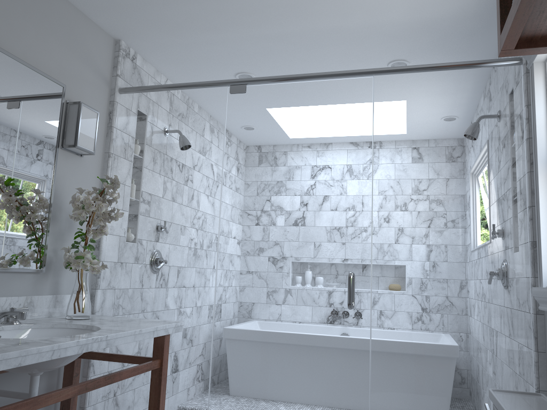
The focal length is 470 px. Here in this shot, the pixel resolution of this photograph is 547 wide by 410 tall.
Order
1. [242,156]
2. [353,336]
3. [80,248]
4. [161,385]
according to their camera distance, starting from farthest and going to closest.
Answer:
[242,156], [353,336], [80,248], [161,385]

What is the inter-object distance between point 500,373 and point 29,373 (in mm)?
4346

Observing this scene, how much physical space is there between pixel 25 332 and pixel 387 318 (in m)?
4.85

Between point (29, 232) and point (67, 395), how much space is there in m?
0.90

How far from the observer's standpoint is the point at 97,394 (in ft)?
16.0

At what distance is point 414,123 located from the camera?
7138 millimetres

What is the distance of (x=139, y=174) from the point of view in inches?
248

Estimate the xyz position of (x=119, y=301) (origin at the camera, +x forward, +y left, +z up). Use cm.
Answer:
(529, 172, -108)

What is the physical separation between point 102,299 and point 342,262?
3.12 metres

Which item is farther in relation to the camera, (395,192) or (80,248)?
(395,192)

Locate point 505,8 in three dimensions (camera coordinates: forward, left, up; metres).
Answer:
(1.20, -0.58, 0.50)

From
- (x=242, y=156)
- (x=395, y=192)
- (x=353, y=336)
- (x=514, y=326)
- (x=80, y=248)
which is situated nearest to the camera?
(x=80, y=248)

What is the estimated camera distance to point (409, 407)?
5.02 meters

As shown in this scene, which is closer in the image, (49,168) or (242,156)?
(49,168)

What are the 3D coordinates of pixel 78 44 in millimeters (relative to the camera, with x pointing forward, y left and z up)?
(2629, 1081, 891)

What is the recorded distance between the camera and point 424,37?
2.76 m

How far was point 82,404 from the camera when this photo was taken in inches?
104

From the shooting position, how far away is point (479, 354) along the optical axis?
212 inches

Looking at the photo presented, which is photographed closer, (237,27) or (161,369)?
(161,369)

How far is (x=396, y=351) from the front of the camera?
5.20 meters

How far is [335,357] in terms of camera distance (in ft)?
17.2

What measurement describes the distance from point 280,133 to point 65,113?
5203 mm

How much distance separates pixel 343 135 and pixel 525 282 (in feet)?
12.1
